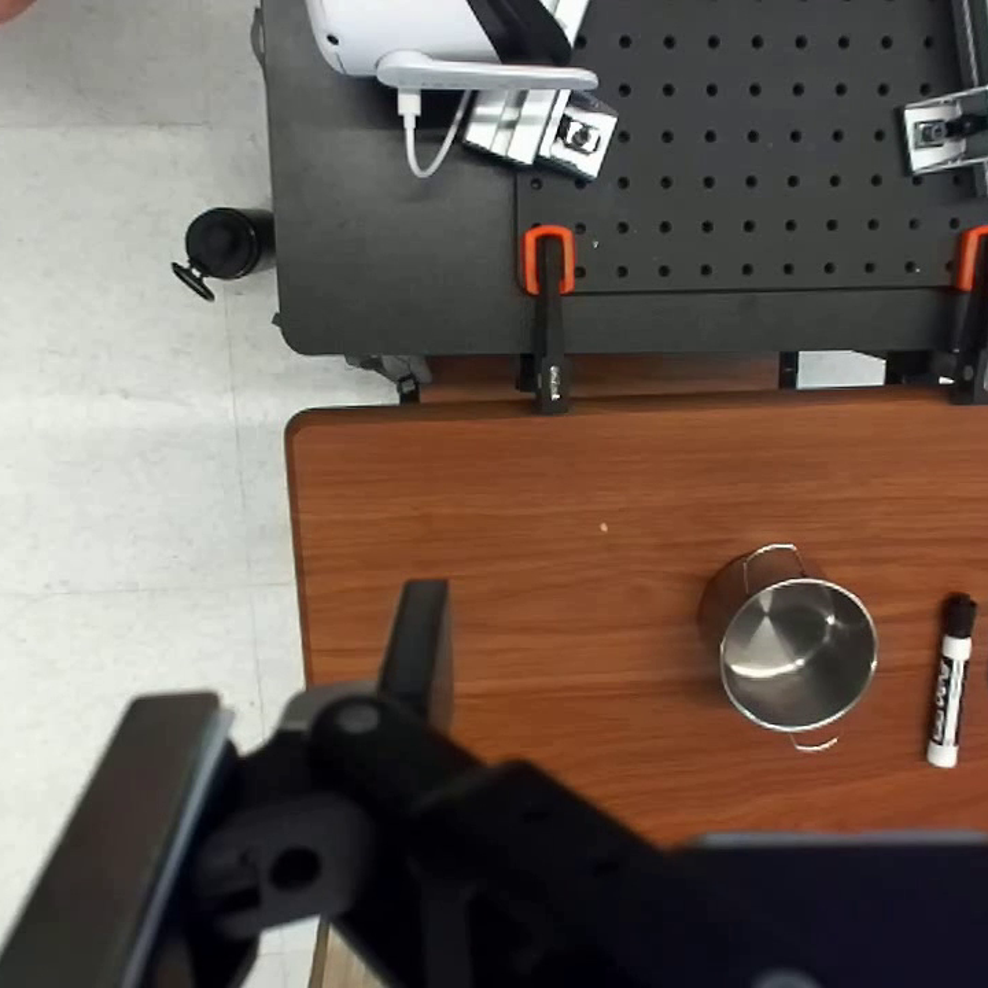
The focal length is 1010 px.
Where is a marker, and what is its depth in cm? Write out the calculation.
Position in the image: (950, 685)
Edge pixels: (940, 767), (962, 594)
Apparent size = √((962 - 940)² + (767 - 594)²) = 174 px
Physical size ≈ 12.6 cm
Distance from the camera = focal length · physical size / apparent size = 1010 · 12.6 / 174 = 73.1 cm
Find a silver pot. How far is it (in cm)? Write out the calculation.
Position in the image: (799, 657)
Edge pixels: (717, 573), (851, 707)
Apparent size = √((851 - 717)² + (707 - 573)²) = 190 px
Physical size ≈ 11.6 cm
Distance from the camera = focal length · physical size / apparent size = 1010 · 11.6 / 190 = 61.7 cm
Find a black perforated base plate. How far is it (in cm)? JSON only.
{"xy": [745, 153], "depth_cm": 60.1}
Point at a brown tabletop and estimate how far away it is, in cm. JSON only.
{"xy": [526, 509], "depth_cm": 64.1}
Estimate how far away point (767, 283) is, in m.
0.623
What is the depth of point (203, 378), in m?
1.344
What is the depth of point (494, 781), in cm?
9.6
